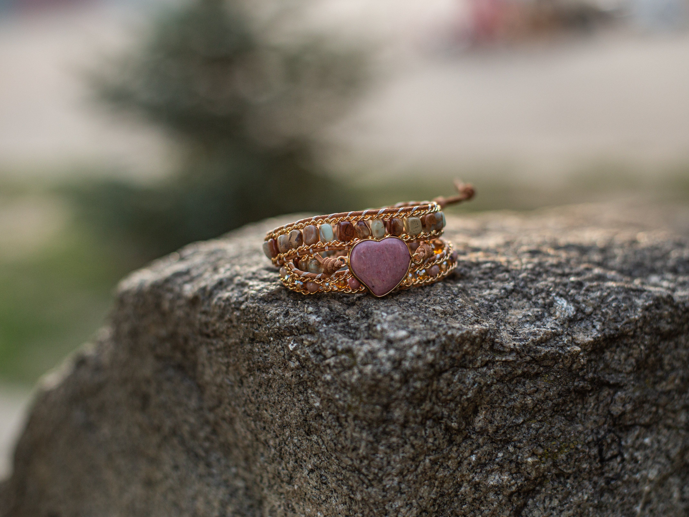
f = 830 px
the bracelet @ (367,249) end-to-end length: 62 millimetres
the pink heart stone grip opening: 20 millimetres
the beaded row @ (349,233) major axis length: 65 millimetres
